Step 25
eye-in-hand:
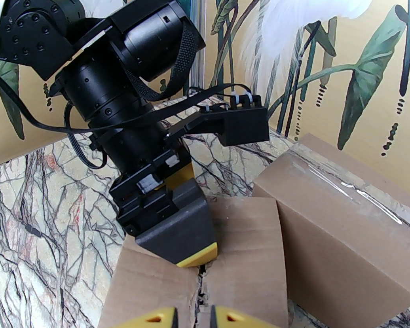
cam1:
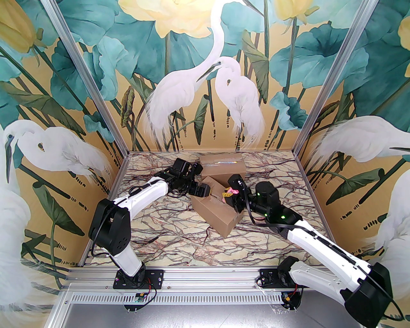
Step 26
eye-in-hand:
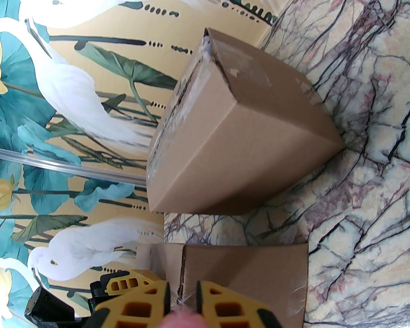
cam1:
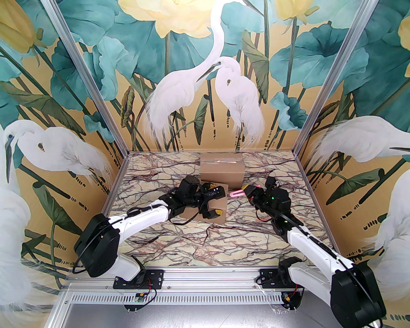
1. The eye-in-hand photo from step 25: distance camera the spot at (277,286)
Approximately 0.181 metres
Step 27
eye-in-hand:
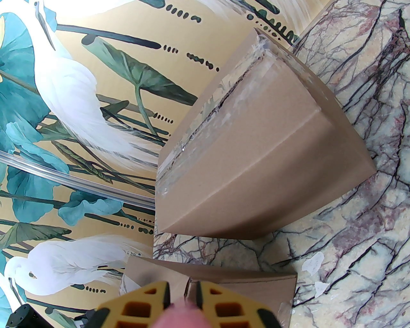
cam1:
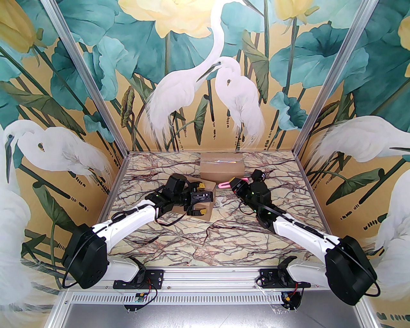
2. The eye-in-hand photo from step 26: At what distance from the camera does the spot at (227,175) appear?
Approximately 0.223 metres
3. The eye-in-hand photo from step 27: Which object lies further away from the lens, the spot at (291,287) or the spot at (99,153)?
The spot at (99,153)
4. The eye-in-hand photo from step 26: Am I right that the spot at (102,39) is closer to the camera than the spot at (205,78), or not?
No
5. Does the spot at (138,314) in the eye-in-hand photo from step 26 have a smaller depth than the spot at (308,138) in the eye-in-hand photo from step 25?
Yes
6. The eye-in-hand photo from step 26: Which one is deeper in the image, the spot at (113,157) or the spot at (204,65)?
The spot at (113,157)
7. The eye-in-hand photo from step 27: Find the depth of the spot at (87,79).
Approximately 0.449 metres
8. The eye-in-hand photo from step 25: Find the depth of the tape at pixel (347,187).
Approximately 0.258 metres
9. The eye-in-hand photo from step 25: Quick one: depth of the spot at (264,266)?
Approximately 0.196 metres
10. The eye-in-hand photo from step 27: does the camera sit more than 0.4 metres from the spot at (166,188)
No
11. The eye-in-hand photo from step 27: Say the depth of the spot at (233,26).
Approximately 0.351 metres
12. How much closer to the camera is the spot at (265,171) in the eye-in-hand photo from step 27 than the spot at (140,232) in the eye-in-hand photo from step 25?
0.040 metres
